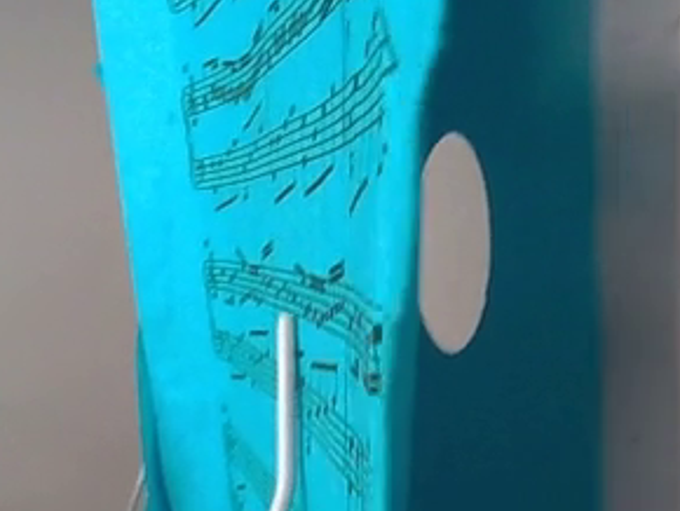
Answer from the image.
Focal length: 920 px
what depth is pixel column 59, row 200 at
Report lengths in metres. A rough figure will do. Format: JSON
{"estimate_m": 0.79}

Distance of pixel column 59, row 404 from the lens? Report lengths in metres. A rough figure will do. Format: JSON
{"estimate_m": 0.77}

What distance is pixel column 36, row 120 from the camera at? Report lengths in metres. A rough figure will do. Format: JSON
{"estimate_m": 0.79}

So how far is pixel column 59, row 200 from pixel column 87, row 488? Report lengths in metres. A rough figure will do. Format: JSON
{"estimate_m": 0.25}

